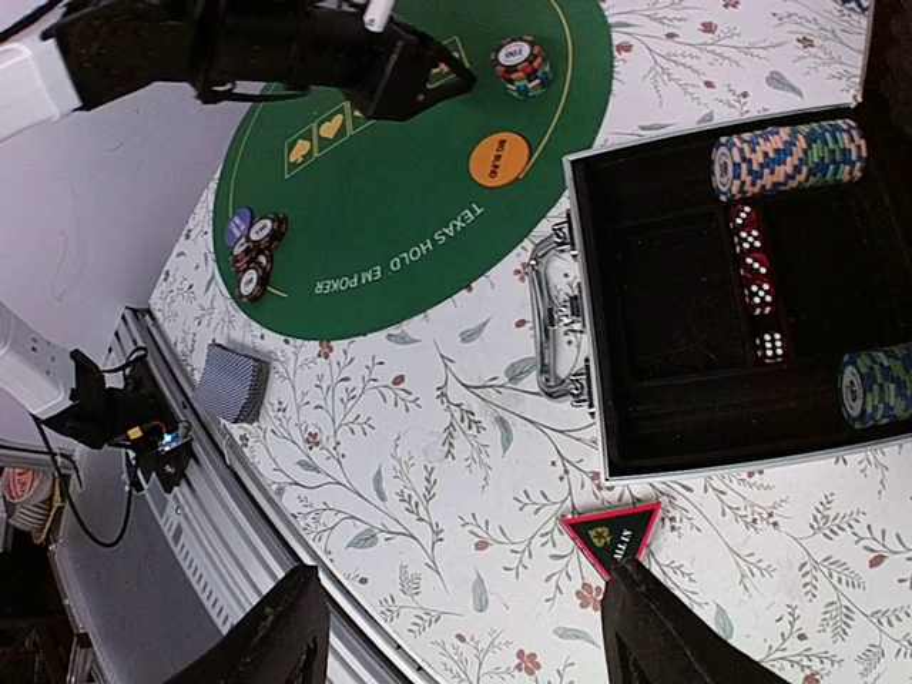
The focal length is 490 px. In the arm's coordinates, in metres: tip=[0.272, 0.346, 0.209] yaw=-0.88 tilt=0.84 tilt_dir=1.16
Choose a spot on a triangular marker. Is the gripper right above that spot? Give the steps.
Triangular marker: at (616, 535)
Going straight down, the gripper lands at: (616, 511)
Error right in the image ≈ -0.001 m
Error up in the image ≈ -0.015 m
Image right, in the arm's axes = (cos(yaw), sin(yaw)) = (cos(-0.88), sin(-0.88)) = (0.637, -0.771)
Image up, in the arm's axes = (-sin(yaw), cos(yaw)) = (0.771, 0.637)
Move = error right × image right + error up × image up = -0.001 × (0.637, -0.771) + (-0.015) × (0.771, 0.637) = (-0.012, -0.009) m
New position = tip + move = (0.272, 0.346) + (-0.012, -0.009) = (0.260, 0.337) m
Length of the move = √((-0.012)² + (-0.009)²) = 0.015 m
Lined up (within 0.02 m)? 0.015 < 0.02, so yes
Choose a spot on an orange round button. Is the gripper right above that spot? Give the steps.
Orange round button: at (499, 163)
Going straight down, the gripper lands at: (616, 511)
Error right in the image ≈ -0.059 m
Error up in the image ≈ 0.250 m
Image right, in the arm's axes = (cos(yaw), sin(yaw)) = (cos(-0.88), sin(-0.88)) = (0.637, -0.771)
Image up, in the arm's axes = (-sin(yaw), cos(yaw)) = (0.771, 0.637)
Move = error right × image right + error up × image up = -0.059 × (0.637, -0.771) + 0.250 × (0.771, 0.637) = (0.155, 0.205) m
New position = tip + move = (0.272, 0.346) + (0.155, 0.205) = (0.427, 0.551) m
Length of the move = √(0.155² + 0.205²) = 0.257 m
Lined up (within 0.02 m)? 0.257 ≥ 0.02, so no
